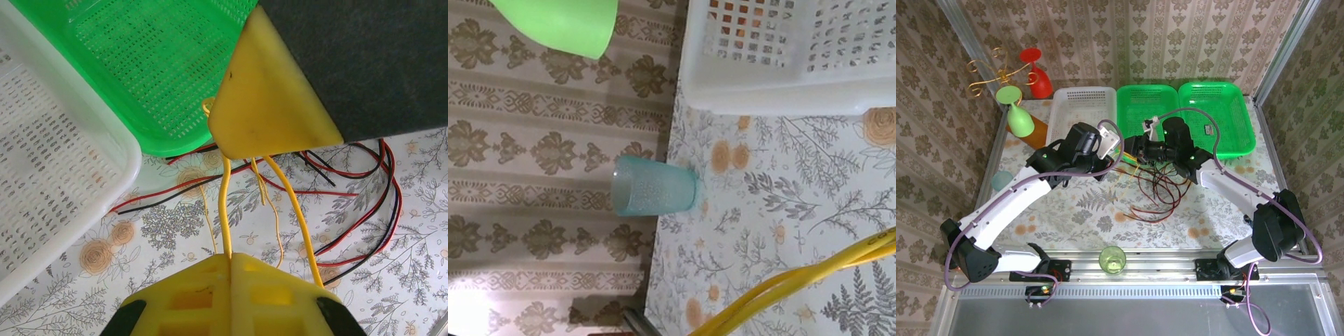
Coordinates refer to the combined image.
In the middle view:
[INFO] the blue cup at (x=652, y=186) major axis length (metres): 0.11
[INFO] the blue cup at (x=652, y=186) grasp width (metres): 0.07
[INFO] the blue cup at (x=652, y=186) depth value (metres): 0.52
